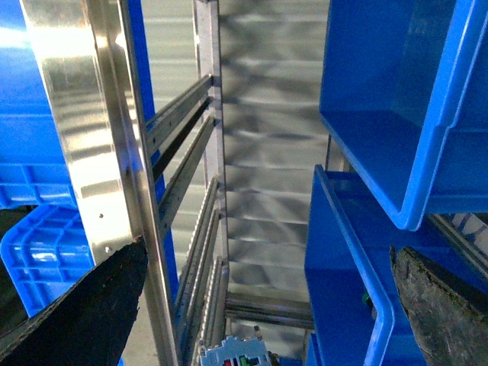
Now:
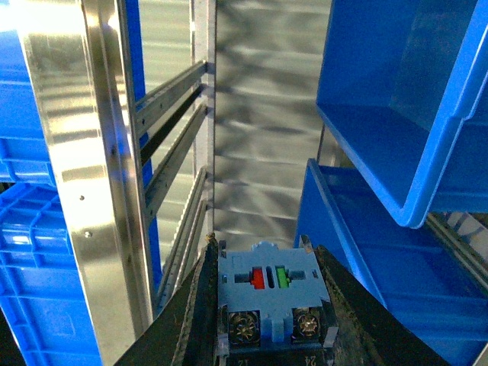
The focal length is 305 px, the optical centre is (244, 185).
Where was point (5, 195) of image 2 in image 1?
[31, 216]
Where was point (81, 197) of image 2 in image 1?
[101, 215]
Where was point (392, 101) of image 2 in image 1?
[394, 105]
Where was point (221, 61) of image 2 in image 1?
[226, 73]
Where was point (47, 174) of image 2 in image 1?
[69, 195]
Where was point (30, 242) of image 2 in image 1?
[55, 259]
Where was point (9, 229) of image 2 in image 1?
[36, 248]
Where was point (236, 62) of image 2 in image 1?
[241, 74]
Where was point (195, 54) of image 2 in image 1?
[201, 69]
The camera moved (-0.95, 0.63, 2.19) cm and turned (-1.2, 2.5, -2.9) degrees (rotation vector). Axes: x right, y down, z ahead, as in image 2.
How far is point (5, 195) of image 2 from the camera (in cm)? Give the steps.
Same point in image 1: (31, 216)
Lens distortion: small
Without the rotation = (31, 216) rotated by (1.2, -2.5, 2.9) degrees = (10, 199)
Disparity in x = 10 - 5 = 5 px, too small to triangulate
Depth by eye ≈ 43.3 cm
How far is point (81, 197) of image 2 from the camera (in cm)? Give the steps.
Same point in image 1: (101, 215)
Lens distortion: small
Without the rotation = (101, 215) rotated by (1.2, -2.5, 2.9) degrees = (83, 201)
Disparity in y = 201 - 197 = 4 px, too small to triangulate
Depth by eye ≈ 35.5 cm
